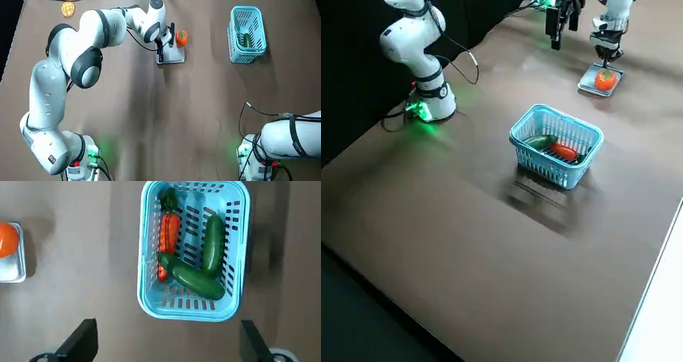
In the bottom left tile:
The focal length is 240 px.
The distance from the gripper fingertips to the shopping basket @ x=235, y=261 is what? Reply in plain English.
Straight-line range from the fingertips to the shopping basket @ x=235, y=261: 340 millimeters.

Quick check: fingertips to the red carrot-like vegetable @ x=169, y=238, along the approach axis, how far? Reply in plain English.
The approach depth from the fingertips to the red carrot-like vegetable @ x=169, y=238 is about 409 millimeters.

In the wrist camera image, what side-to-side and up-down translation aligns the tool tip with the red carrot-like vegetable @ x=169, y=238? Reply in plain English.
Lining up the fingers on the red carrot-like vegetable @ x=169, y=238 means moving them 26 millimeters left and 3 millimeters up.

